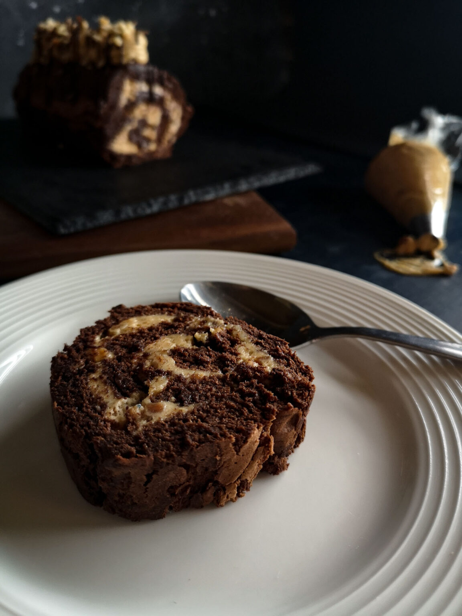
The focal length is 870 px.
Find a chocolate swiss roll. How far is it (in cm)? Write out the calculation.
Position in the image: (176, 408)
Endpoints: (56, 421), (313, 394)
Size in the image = sqrt((313 - 56)^2 + (421 - 394)^2) = 258 px
Physical size: about 9.0 cm
Depth = focal length * physical size / size in the image = 870 * 9.0 / 258 = 30.3 cm
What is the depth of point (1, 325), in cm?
34.5
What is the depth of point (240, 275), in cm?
38.4
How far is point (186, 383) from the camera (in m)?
0.310
